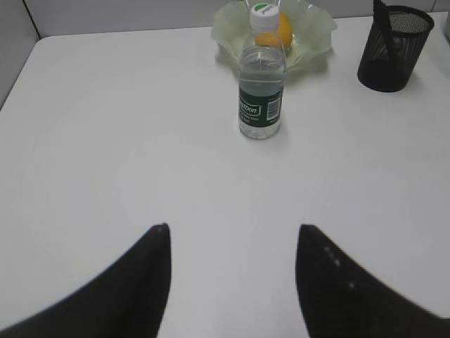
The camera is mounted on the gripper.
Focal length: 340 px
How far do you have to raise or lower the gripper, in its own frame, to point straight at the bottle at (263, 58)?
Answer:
Up 3.9cm
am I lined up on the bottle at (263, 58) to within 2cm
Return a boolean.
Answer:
False
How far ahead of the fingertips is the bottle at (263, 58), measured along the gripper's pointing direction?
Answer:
31.6cm
